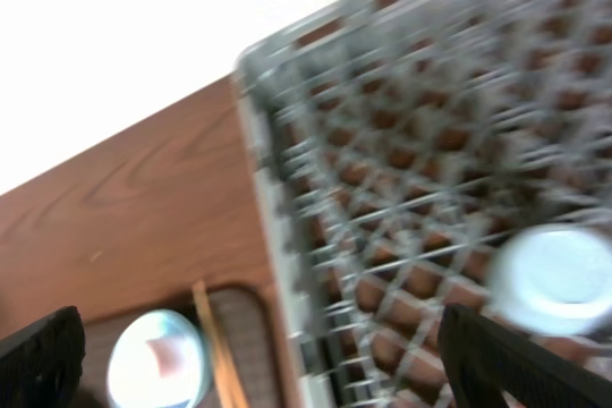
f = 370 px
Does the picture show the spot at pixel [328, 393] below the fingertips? Yes.
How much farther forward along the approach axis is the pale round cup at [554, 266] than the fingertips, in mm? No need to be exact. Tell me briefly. About 111 mm.
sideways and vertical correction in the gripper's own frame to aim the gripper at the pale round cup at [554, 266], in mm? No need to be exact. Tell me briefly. Move 179 mm right and 54 mm down.
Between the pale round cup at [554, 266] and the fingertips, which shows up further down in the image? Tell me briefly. The fingertips are further down in the image.
